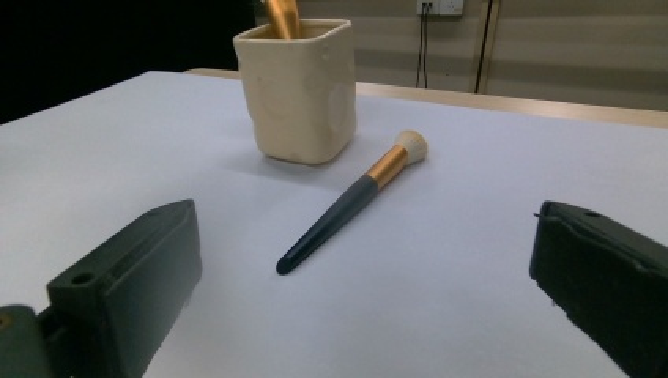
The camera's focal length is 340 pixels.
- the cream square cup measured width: 9.4 centimeters
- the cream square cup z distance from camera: 25.3 centimeters
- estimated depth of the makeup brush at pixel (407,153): 28.4 centimeters
